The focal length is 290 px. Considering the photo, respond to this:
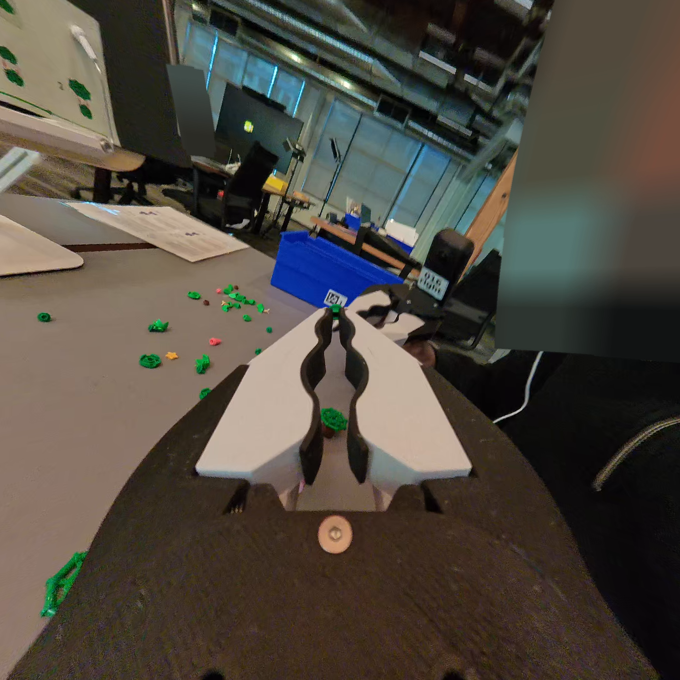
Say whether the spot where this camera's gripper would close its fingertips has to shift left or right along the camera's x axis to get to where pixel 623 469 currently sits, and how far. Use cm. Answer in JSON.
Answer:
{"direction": "right", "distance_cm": 23.0}

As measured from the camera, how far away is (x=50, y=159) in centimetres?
292.0

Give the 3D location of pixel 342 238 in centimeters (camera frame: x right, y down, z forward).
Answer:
(1.5, -66.3, 186.5)

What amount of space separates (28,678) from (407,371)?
3.61 inches

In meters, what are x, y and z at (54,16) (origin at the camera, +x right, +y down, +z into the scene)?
(-0.238, -0.270, 0.238)

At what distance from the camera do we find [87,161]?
28.3cm

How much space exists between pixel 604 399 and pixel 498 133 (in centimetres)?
499.8

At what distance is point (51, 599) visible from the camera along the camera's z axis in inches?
4.69

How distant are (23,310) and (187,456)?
301 mm

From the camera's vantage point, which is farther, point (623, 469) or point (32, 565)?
point (623, 469)

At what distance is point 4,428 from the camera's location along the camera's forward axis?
16.7cm

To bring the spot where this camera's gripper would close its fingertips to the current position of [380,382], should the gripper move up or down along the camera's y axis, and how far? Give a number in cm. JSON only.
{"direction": "down", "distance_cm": 2.8}

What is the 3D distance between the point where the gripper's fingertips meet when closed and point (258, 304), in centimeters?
33.4

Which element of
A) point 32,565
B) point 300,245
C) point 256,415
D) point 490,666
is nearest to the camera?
point 490,666

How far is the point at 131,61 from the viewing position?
0.305m

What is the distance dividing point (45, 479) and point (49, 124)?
0.273m

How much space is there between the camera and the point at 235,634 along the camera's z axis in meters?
0.040

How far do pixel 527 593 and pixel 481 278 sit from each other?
191.9cm

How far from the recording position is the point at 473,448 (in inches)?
2.72

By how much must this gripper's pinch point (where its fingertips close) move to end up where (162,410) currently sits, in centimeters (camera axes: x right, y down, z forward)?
(-13.9, 7.0, 7.0)

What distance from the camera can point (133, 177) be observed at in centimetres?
219.8

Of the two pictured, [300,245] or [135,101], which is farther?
[300,245]

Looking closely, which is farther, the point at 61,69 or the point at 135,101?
the point at 135,101

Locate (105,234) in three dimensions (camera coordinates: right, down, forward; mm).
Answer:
(-360, -162, 438)

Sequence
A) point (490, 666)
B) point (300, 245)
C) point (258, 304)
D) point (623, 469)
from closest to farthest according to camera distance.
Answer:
point (490, 666)
point (623, 469)
point (258, 304)
point (300, 245)

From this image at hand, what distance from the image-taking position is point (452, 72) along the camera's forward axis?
352.8cm

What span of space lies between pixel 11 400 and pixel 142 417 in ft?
0.236
